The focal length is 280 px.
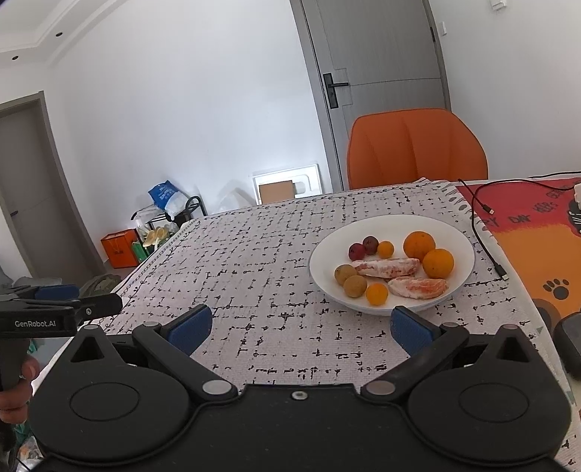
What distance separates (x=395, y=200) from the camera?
1.707 ft

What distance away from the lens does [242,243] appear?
51.7 cm

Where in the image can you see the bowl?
[460,241]

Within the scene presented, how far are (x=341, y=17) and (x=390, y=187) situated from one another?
1.438 m

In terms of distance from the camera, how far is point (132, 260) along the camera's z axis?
2.290m

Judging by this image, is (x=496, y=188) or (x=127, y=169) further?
(x=127, y=169)

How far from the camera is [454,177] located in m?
0.768

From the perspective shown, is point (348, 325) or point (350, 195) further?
point (350, 195)

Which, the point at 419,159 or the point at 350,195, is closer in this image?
the point at 350,195

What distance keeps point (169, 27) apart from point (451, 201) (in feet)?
7.041

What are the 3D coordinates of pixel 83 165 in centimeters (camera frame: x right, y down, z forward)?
(-203.2, -69.3, 210.3)

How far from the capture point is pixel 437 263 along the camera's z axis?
283 millimetres

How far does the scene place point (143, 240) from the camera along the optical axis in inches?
83.52

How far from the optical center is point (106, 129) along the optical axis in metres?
1.907

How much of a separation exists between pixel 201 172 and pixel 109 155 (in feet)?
3.149

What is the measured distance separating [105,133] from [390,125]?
2.307 metres

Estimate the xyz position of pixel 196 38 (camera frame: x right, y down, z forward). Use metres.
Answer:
(-0.667, -1.380, 1.504)

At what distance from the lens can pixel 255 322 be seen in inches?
12.68

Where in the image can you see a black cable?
[500,270]
